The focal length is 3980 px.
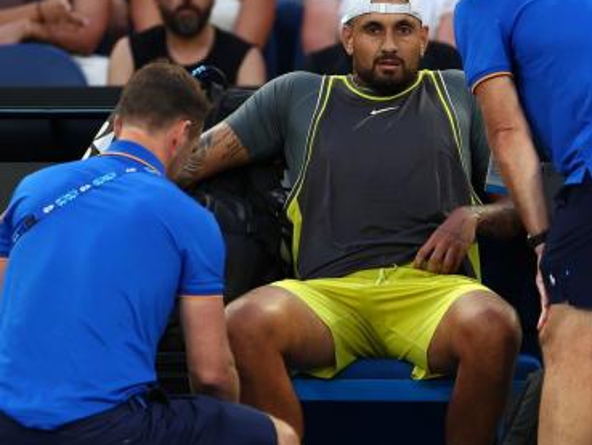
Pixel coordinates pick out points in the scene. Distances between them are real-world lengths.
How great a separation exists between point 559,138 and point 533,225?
200 mm

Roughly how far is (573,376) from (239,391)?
1.09 meters

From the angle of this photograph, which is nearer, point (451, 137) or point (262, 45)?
point (451, 137)

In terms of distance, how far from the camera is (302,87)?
10297 millimetres

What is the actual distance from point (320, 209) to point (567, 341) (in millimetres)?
1725

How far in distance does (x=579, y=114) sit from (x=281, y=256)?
1978 mm

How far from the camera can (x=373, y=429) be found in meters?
10.0

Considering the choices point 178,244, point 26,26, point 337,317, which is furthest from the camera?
point 26,26

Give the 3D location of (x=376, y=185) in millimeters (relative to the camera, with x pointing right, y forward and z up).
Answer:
(202, 10014, 93)

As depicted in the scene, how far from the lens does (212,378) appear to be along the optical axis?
8314mm

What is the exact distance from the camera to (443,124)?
399 inches

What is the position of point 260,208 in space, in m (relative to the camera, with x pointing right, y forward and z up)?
(-0.09, 10.29, 0.04)

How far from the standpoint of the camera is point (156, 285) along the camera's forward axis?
8057 mm

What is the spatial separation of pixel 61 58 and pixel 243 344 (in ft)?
18.4

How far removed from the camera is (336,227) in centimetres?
1002

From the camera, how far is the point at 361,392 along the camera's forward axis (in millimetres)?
9507

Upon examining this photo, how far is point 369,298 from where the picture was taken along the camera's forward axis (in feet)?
31.9

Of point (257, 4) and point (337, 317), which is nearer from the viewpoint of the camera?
point (337, 317)

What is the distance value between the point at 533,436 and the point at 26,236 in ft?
4.16

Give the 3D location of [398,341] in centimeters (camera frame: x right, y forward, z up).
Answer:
(25, 963, -29)

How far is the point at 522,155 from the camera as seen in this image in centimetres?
867

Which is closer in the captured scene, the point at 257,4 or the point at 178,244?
the point at 178,244

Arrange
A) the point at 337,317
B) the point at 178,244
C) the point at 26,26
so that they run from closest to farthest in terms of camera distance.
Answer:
1. the point at 178,244
2. the point at 337,317
3. the point at 26,26
